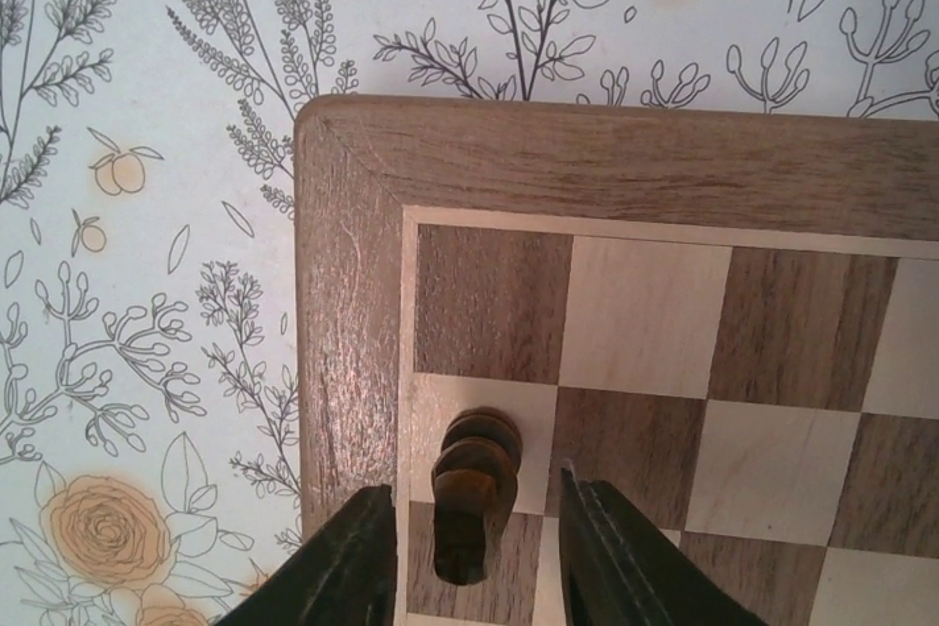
[request] gripper pushed 1 cm where it points... still short of the square brown-checked wooden chessboard at pixel x=768, y=368?
[reply] Yes.
[request] Give the two-axis move, ignoring depth, that centers the gripper on the square brown-checked wooden chessboard at pixel x=768, y=368. Report lengths in cm.
[reply] Right 5.4 cm, up 1.5 cm.
